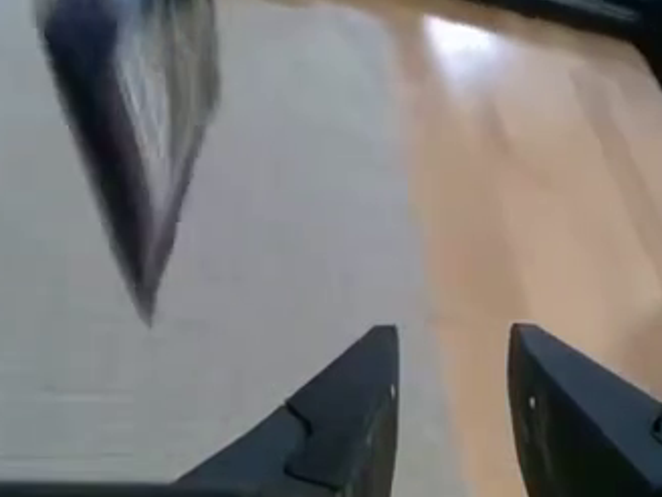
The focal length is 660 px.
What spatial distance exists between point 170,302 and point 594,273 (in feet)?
0.740

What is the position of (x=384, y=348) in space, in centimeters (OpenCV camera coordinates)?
(0.8, 1.4, 9.1)

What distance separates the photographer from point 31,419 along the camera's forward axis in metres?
0.248

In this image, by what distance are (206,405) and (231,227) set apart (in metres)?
0.088

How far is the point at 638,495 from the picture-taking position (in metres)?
0.059

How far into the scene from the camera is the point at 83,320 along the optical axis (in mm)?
272

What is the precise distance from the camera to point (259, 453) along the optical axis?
0.064 metres

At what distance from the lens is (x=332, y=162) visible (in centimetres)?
35.7

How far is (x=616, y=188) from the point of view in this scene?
16.04 inches

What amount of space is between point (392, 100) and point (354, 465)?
1.195 ft

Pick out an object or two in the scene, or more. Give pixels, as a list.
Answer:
- sachet [132, 77]

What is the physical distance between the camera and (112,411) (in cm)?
25.6

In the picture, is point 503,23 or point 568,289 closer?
point 568,289

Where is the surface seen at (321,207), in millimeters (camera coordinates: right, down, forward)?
(-4, -21, 336)

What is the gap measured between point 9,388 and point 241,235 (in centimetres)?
11.3

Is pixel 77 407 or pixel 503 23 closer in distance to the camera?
pixel 77 407

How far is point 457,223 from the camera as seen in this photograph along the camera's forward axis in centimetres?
35.2

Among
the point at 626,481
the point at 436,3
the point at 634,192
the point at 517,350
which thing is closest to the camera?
the point at 626,481
